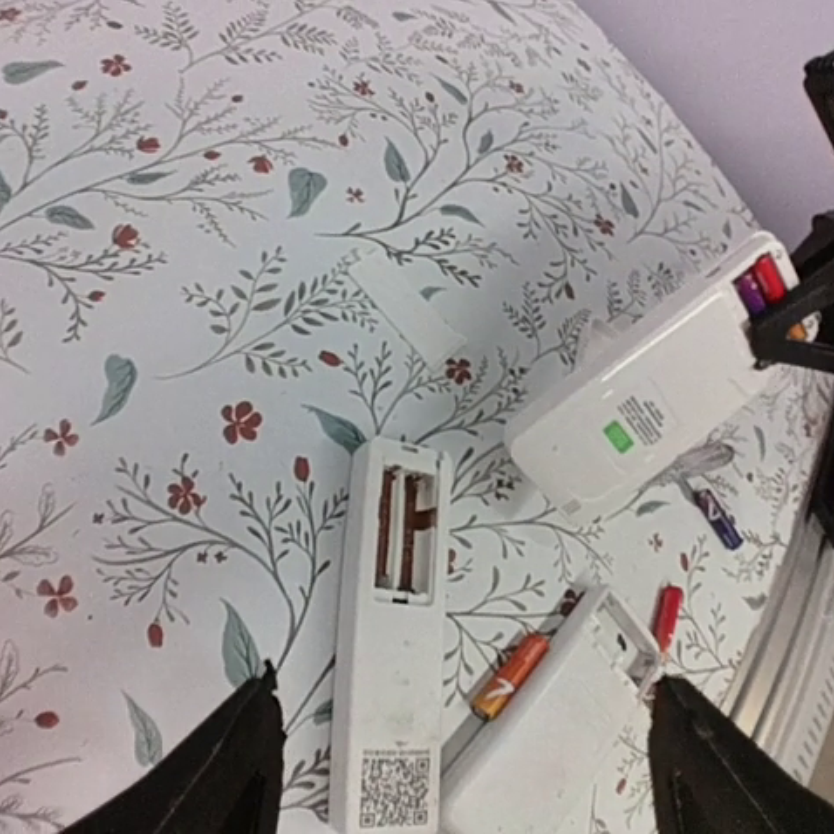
Would the red battery located at (669, 608) be on the right or left hand side of a person facing the camera head-on?
(a) left (b) right
a
From the camera's view, which side of the orange battery located at (522, 663) should you push, left or right, to slide it away from the red battery located at (669, 608)?
(a) right (b) left
a
